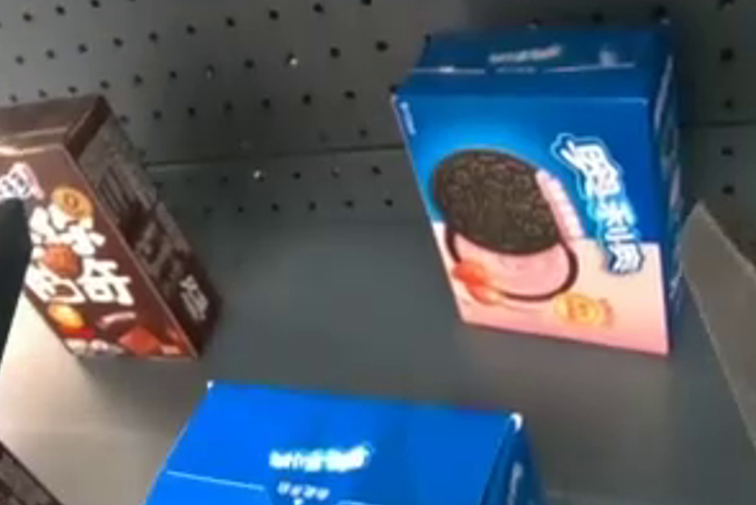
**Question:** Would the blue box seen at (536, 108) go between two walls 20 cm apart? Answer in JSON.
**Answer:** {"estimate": true}

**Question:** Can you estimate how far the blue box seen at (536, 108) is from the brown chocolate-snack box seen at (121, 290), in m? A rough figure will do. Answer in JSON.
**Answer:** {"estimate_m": 0.24}

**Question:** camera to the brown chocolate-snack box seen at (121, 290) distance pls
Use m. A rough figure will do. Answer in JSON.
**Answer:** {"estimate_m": 0.44}

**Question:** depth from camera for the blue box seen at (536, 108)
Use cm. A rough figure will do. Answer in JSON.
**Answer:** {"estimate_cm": 30}

